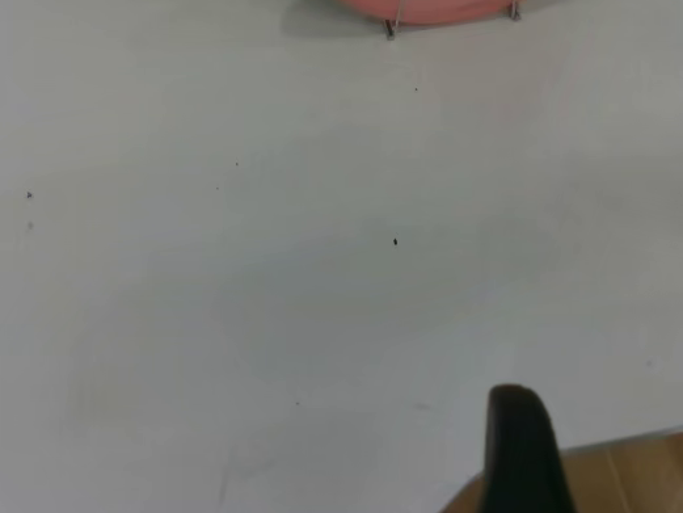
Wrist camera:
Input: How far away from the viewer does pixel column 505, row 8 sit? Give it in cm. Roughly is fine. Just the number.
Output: 53
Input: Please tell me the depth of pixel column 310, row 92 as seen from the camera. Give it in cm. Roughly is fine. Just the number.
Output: 50
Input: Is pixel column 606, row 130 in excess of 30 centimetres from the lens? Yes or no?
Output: yes
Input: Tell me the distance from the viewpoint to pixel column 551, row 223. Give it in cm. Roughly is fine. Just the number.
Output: 46
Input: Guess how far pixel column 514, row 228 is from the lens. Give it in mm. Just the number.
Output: 461
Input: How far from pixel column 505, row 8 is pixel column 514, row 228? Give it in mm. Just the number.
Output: 161
